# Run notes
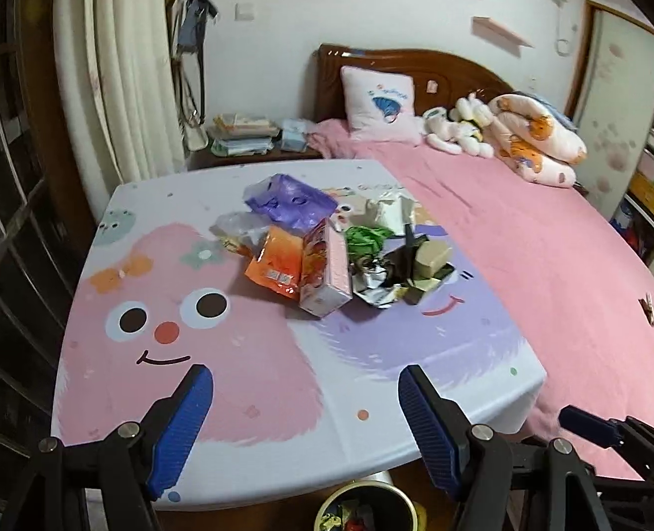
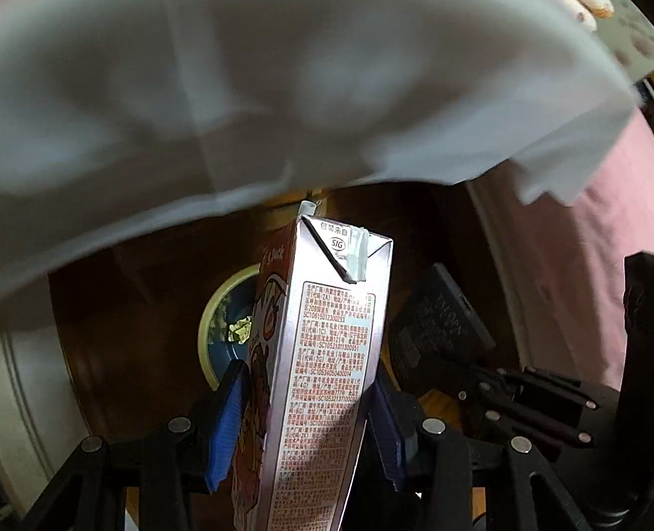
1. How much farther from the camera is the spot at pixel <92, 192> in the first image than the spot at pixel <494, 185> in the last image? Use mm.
133mm
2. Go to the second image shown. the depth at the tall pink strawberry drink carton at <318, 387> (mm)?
97mm
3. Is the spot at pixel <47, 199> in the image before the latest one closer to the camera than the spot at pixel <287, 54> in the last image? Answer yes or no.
no
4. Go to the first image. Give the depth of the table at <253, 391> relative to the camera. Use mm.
297mm
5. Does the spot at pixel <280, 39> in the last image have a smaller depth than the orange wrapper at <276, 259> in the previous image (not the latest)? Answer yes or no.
yes
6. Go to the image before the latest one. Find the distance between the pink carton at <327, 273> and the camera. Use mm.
348mm
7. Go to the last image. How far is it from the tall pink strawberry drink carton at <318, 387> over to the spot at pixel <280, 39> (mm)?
111mm
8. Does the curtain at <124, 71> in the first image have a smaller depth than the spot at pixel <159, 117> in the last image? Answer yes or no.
no
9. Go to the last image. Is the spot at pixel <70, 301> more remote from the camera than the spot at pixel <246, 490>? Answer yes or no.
yes
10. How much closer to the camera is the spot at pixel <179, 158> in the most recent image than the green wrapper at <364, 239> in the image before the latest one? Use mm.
338mm
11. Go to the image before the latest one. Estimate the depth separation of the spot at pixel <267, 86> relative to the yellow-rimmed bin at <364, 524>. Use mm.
646mm
